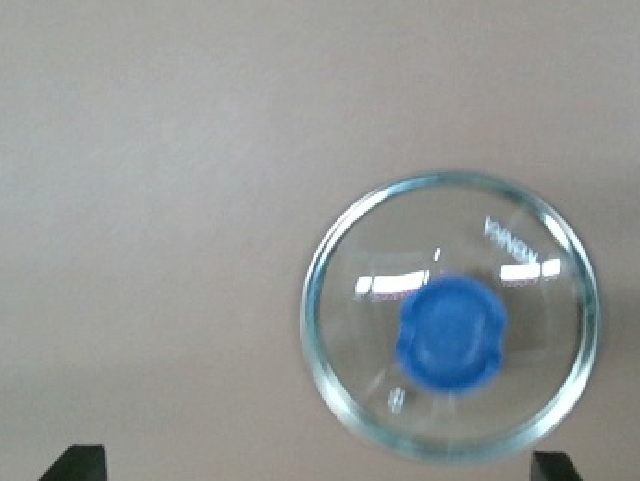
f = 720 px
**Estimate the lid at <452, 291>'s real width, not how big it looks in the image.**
Maybe 17.2 cm.

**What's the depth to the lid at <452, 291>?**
The camera is 37.9 cm from the lid at <452, 291>.

